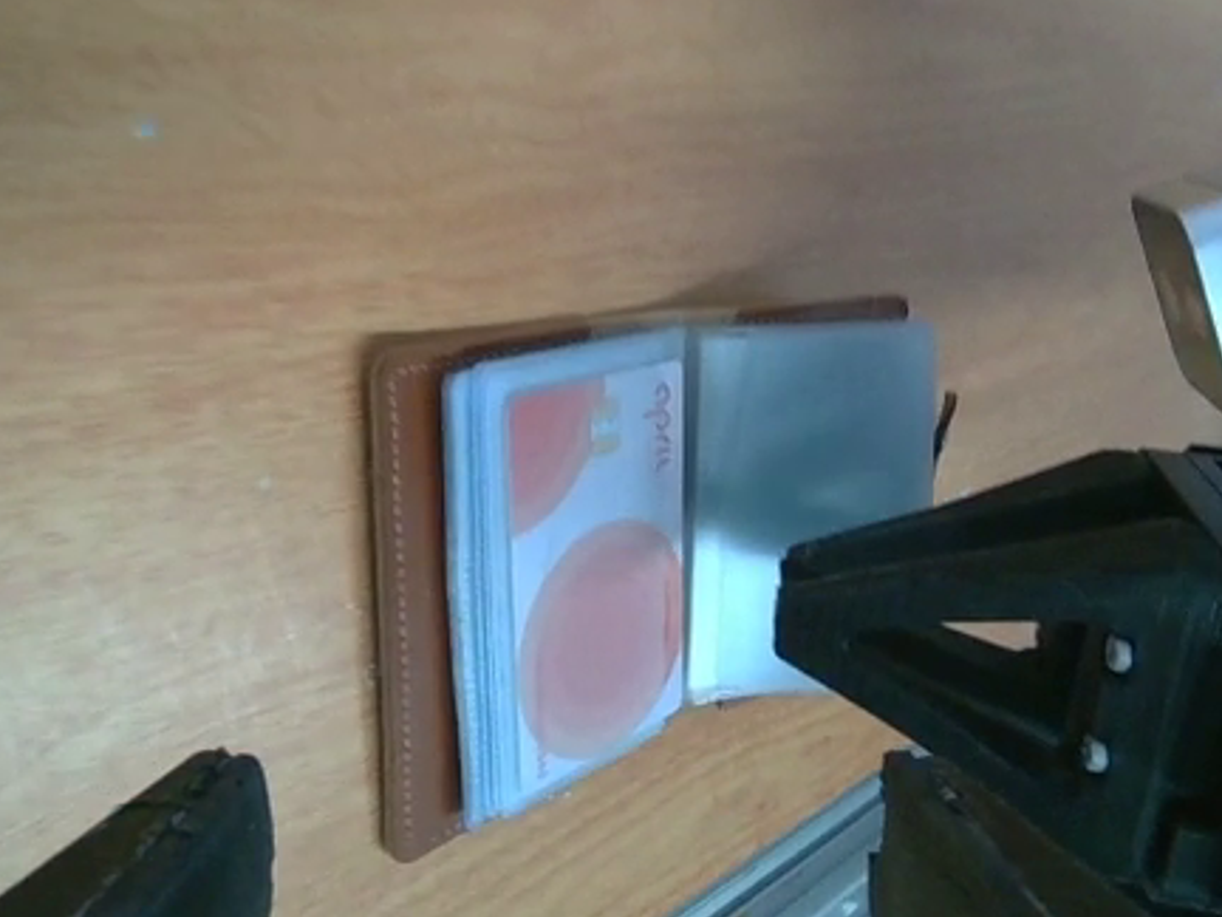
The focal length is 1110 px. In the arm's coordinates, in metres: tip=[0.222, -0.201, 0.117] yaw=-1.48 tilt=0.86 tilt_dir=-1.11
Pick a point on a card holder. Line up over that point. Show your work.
Card holder: pixel (422, 796)
Where the gripper would land: (61, 561)
Error right in the picture ≈ 0.065 m
Error up in the picture ≈ -0.061 m
Picture right, in the arm's axes = (cos(yaw), sin(yaw)) = (cos(-1.48), sin(-1.48)) = (0.091, -0.996)
Picture up, in the arm's axes = (-sin(yaw), cos(yaw)) = (0.996, 0.091)
Move = error right × picture right + error up × picture up = 0.065 × (0.091, -0.996) + (-0.061) × (0.996, 0.091) = (-0.055, -0.070) m
Target = tip + move = (0.222, -0.201) + (-0.055, -0.070) = (0.167, -0.271) m
Distance to move = √((-0.055)² + (-0.070)²) = 0.089 m
Lined up already (within 0.02 m)? 0.089 ≥ 0.02, so no
